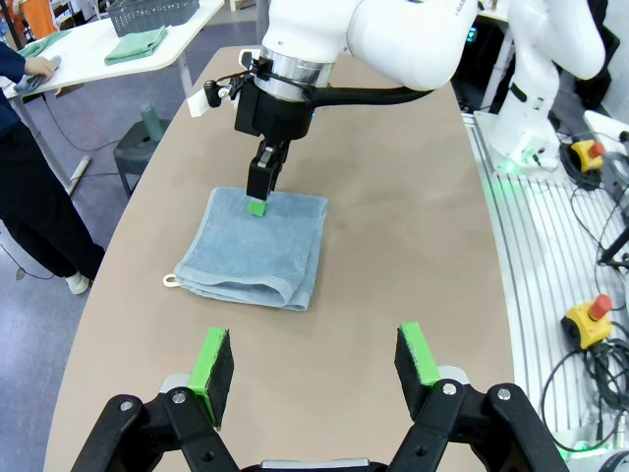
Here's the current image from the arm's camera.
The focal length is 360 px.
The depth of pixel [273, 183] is 46 centimeters.
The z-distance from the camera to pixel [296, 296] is 46 centimeters.
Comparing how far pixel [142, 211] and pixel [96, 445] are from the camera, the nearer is pixel [96, 445].
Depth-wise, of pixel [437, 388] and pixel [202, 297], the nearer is pixel [437, 388].
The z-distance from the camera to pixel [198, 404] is 9 centimeters.
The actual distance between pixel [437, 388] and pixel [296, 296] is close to 36 centimeters.
